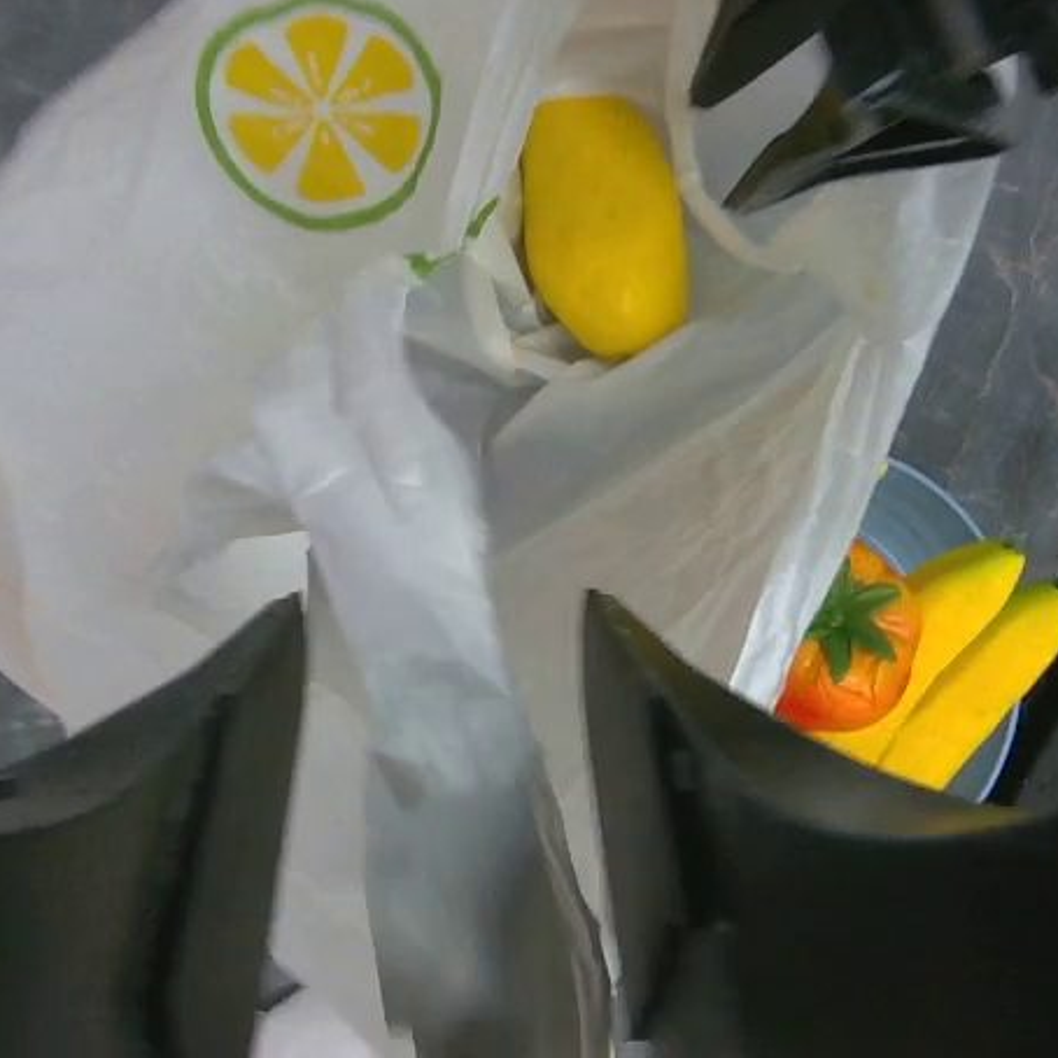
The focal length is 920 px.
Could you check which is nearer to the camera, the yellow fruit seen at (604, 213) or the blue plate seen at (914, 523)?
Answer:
The yellow fruit
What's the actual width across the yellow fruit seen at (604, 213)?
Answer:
6.4 centimetres
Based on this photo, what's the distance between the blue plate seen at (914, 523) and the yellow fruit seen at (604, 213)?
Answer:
20.8 centimetres
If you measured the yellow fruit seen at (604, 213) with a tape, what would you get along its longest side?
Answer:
10.6 centimetres
